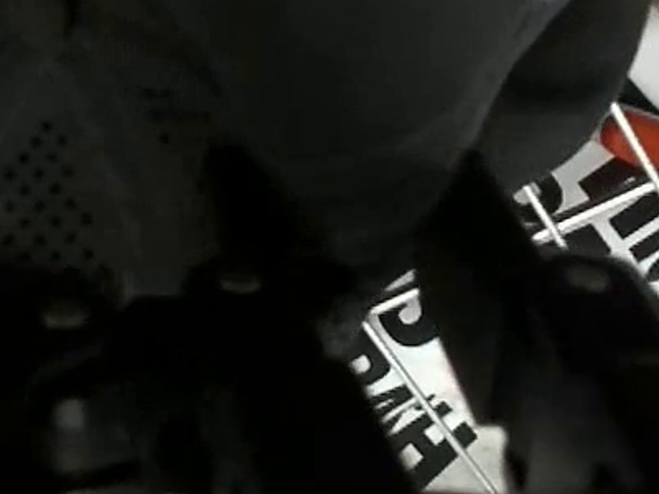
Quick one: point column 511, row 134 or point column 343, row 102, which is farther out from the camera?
Point column 511, row 134
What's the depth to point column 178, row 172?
6.6 inches
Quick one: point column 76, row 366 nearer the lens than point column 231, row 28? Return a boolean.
True
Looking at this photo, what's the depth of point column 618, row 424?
4.3 inches
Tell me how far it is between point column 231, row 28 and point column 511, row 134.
3.6 inches
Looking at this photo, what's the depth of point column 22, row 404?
4.2 inches
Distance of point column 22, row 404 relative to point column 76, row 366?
0.4 inches
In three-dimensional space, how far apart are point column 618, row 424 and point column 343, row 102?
2.3 inches
